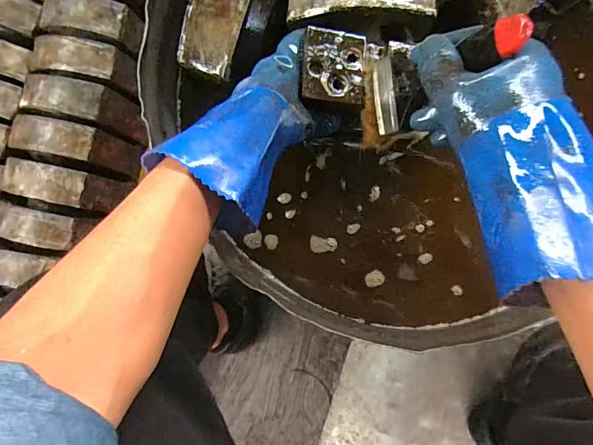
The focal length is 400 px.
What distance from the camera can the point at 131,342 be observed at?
0.875 ft

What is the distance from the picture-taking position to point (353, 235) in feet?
1.545

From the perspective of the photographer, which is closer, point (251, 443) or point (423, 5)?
point (423, 5)

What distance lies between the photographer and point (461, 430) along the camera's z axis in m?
0.718

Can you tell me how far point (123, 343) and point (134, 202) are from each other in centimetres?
10.2

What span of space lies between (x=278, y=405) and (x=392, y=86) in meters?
0.660

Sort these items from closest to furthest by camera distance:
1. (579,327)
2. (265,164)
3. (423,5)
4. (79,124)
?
(579,327), (265,164), (423,5), (79,124)

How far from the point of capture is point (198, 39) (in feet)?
1.443

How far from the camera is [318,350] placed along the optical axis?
0.784 m

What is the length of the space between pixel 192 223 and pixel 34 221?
0.565 meters

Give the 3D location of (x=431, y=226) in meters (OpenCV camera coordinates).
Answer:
(0.158, 0.004, 0.455)

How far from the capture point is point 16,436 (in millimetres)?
196

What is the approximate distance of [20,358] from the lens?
232 millimetres

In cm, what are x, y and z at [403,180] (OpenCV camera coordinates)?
(12.6, -4.9, 46.2)

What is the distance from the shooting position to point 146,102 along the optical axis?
0.444 m

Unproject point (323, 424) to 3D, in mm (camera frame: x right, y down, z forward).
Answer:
(53, 386, 765)

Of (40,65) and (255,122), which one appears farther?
(40,65)

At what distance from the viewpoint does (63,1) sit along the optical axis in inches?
29.46

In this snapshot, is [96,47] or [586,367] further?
[96,47]

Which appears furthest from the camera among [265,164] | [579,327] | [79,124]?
[79,124]

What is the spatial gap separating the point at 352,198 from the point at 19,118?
2.129 ft

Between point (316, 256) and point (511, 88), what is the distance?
29.2cm

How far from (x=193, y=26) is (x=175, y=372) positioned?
1.151 feet
